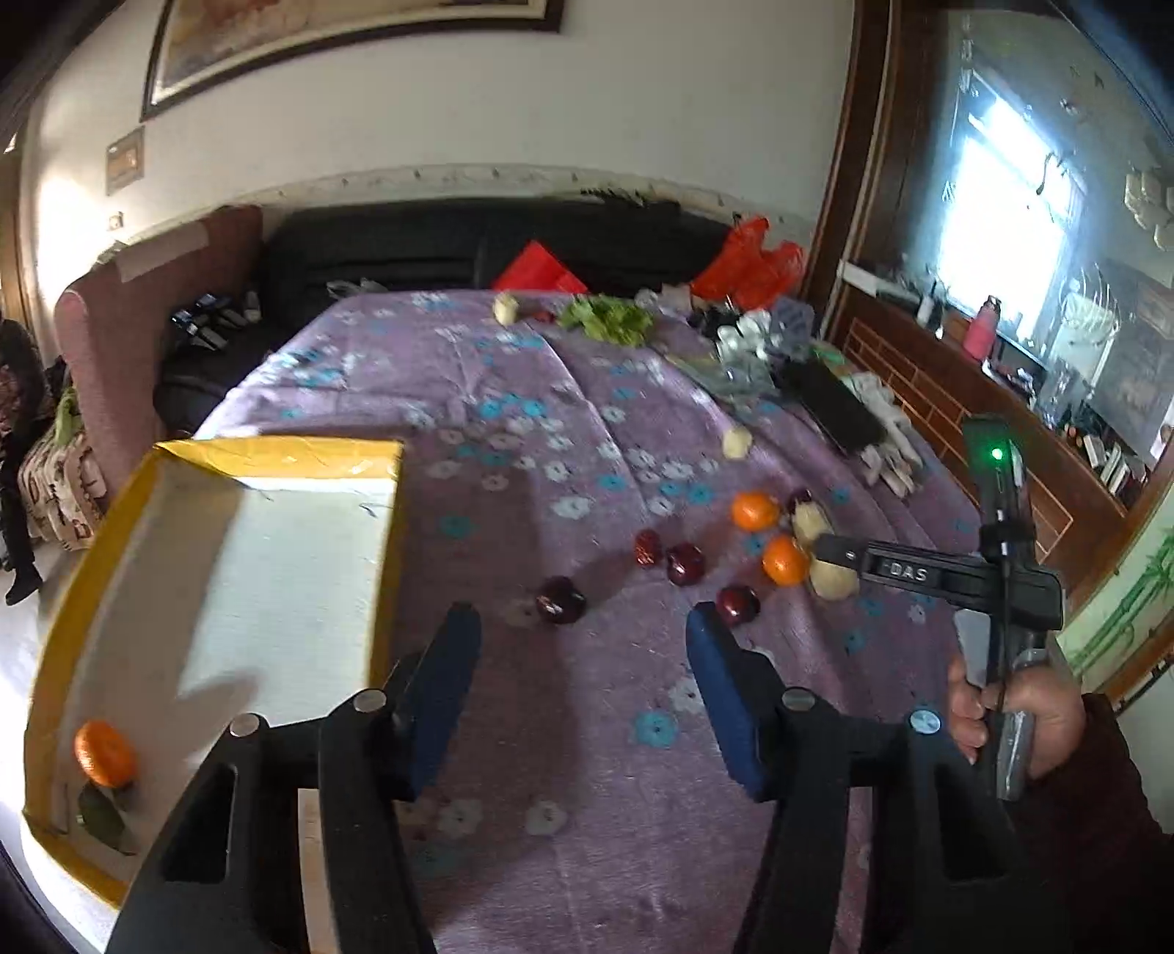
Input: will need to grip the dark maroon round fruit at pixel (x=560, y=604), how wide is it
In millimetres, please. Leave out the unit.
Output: 24
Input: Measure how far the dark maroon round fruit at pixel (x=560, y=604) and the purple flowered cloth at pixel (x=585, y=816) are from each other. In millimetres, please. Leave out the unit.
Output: 113
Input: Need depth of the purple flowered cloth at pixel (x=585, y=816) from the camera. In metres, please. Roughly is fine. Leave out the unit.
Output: 0.17
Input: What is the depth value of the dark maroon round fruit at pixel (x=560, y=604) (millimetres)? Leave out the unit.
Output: 239
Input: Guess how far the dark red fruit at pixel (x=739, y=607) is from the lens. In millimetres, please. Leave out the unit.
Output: 252
